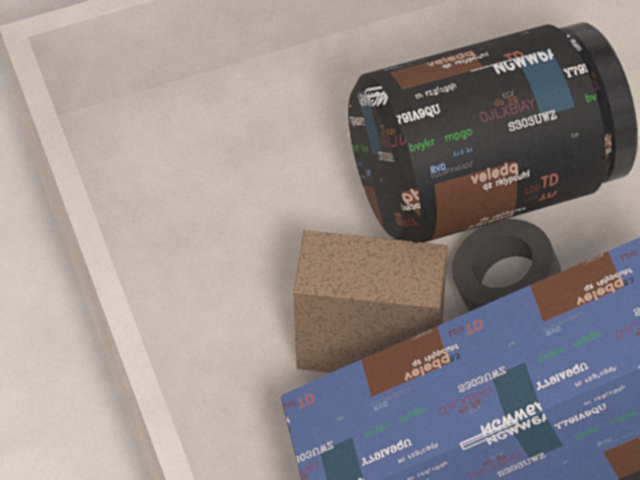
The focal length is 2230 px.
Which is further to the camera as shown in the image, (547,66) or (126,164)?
(126,164)

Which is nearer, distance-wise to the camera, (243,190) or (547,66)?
(547,66)

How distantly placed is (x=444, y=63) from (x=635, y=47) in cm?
20.5

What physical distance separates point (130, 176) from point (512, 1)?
0.799 ft

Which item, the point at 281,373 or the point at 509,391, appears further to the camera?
the point at 281,373

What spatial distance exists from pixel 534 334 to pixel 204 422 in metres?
0.195

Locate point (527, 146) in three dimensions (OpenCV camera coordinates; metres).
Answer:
(0.099, -0.045, 1.067)

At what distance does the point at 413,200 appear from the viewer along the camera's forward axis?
106.1cm

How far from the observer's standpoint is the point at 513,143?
41.94 inches

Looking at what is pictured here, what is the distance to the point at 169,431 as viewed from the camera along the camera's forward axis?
1032mm

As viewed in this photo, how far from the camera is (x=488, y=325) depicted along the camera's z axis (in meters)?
1.023

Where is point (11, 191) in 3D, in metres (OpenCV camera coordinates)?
(-0.166, -0.026, 1.202)

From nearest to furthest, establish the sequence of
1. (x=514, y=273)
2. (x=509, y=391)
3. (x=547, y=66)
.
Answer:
(x=509, y=391) < (x=547, y=66) < (x=514, y=273)

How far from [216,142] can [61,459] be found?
0.206 m

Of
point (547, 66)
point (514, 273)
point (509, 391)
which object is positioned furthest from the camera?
point (514, 273)

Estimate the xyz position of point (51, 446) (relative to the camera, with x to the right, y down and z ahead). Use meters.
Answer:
(-0.134, 0.103, 1.114)

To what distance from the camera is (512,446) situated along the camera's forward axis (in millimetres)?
999

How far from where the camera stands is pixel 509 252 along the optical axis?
1.157m

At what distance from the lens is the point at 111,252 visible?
1175mm

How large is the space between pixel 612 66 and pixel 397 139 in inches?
4.53

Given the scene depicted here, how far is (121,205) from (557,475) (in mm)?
302

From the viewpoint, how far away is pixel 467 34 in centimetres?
125.4

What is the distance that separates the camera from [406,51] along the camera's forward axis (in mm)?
1248
